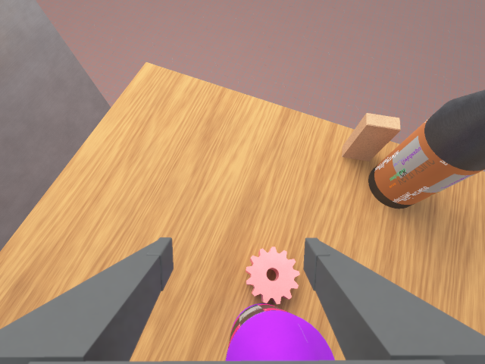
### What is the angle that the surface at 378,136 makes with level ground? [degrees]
around 90 deg

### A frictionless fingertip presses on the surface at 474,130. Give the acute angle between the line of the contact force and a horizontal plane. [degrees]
around 26 deg

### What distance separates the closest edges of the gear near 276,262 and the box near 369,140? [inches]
around 5.6 inches

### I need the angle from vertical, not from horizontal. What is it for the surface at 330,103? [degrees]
around 90 deg

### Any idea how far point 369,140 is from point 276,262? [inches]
around 6.5 inches

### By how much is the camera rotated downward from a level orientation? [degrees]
around 67 deg

